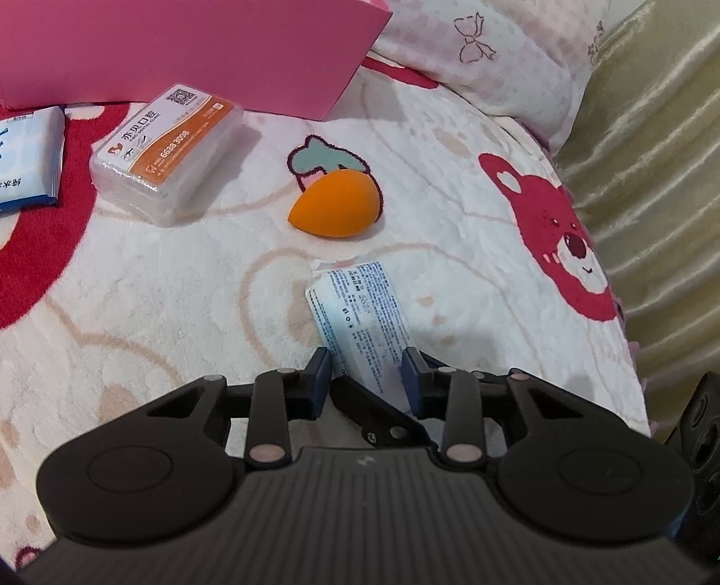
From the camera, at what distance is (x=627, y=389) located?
281 millimetres

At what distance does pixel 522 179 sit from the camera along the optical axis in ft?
1.19

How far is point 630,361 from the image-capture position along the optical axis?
0.31 meters

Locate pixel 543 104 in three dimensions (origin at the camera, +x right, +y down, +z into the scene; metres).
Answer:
(0.269, -0.258, 0.399)

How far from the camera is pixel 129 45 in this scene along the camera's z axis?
5.16 inches

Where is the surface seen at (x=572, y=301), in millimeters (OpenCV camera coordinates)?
(212, 24, 292)

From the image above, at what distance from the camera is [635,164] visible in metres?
0.56

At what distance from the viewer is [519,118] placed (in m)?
0.42

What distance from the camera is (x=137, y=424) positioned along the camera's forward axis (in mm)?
60

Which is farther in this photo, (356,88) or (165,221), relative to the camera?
(356,88)

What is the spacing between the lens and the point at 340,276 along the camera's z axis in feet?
0.54

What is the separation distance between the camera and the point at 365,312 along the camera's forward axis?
0.527 feet

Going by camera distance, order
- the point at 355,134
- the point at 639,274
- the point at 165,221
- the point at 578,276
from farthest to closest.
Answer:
the point at 639,274, the point at 578,276, the point at 355,134, the point at 165,221

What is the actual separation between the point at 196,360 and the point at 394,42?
0.40 meters

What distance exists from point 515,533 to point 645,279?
72.5cm

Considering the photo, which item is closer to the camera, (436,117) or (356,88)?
(356,88)

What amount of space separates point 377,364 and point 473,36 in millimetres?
413

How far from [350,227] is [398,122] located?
0.16m

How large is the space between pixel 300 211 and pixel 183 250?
0.07 meters

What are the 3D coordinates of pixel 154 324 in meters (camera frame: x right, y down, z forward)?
(-0.096, 0.022, 0.132)

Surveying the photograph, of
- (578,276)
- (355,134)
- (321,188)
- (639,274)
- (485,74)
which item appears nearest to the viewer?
(321,188)

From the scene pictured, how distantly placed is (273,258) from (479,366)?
143 mm

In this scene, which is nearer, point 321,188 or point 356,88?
point 321,188
